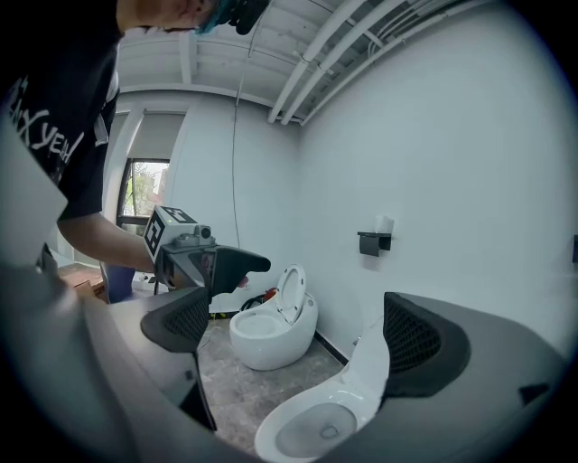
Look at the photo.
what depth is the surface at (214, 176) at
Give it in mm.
Its depth is about 1349 millimeters.

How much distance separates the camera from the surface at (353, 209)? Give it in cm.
The surface at (353, 209) sits about 97.1 centimeters away.

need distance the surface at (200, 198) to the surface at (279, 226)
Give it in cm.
About 94.8 centimeters.

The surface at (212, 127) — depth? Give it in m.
It's 1.318 meters away.

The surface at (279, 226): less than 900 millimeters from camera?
No.

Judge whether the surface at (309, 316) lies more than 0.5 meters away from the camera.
Yes.

